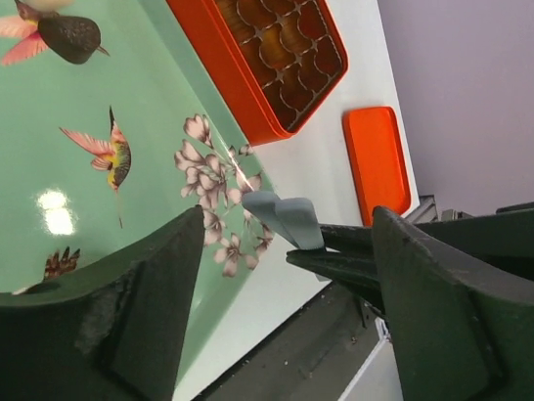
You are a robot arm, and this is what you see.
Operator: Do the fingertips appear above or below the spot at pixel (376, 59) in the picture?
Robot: Below.
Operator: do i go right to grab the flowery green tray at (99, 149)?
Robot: no
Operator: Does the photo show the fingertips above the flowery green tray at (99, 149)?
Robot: No.
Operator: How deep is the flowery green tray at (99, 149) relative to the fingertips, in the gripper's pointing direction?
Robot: 9.4 centimetres.
